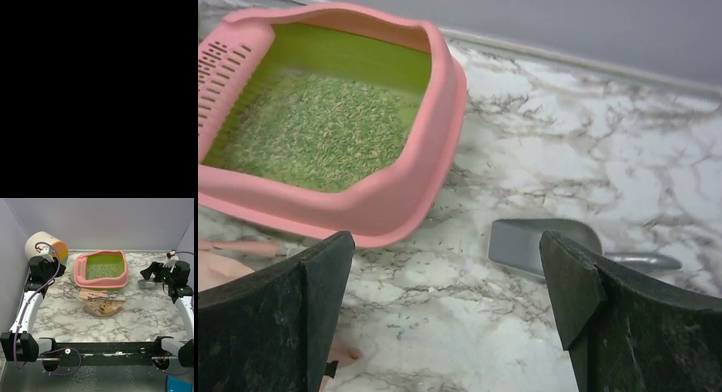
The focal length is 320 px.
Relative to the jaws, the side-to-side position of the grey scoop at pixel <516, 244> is 8 cm right.
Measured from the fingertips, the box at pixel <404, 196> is 18 cm away.
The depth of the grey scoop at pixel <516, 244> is 41 cm.
